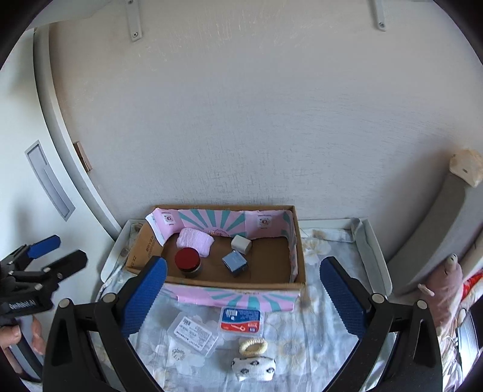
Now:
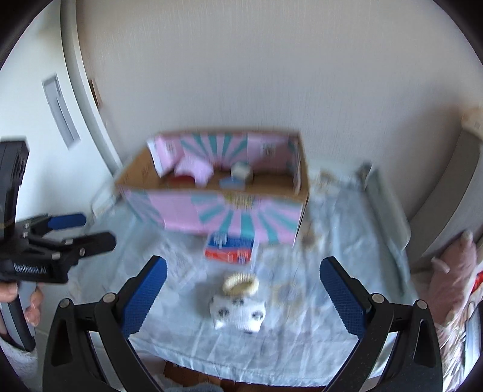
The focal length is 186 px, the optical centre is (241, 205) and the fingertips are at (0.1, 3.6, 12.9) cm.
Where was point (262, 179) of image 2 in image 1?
[260, 244]
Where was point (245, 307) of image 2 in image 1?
[261, 366]
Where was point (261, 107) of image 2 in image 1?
[257, 183]
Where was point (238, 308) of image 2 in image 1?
[255, 367]
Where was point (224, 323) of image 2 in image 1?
[245, 377]
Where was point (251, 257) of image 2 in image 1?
[259, 326]
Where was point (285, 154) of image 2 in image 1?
[280, 224]
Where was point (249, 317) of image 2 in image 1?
[264, 372]
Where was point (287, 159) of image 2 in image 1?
[283, 228]
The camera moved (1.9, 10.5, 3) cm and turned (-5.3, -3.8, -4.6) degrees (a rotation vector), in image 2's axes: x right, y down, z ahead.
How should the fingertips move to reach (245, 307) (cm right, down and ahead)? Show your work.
Same point in image 1: (261, 366)
Lens distortion: too large to triangulate
Estimated depth ≈ 18.0 cm
Right of the camera ≈ 0.4 cm
Down from the camera ≈ 11.1 cm
From the fingertips = (right, down, depth) - fingertips = (0.4, 11.1, 18.0) - (0.1, 3.6, 12.9) = (0.3, 7.5, 5.1) cm
If I closed now, would that point be between the fingertips? no
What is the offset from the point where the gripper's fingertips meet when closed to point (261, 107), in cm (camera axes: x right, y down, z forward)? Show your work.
Same point in image 1: (257, 183)
Lens distortion: too large to triangulate
Estimated depth ≈ 29.2 cm
Right of the camera ≈ 3.5 cm
Down from the camera ≈ -17.2 cm
From the fingertips = (right, down, depth) - fingertips = (3.5, -17.2, 29.2) - (0.1, 3.6, 12.9) = (3.4, -20.8, 16.3) cm
If I closed now, would that point be between the fingertips? no
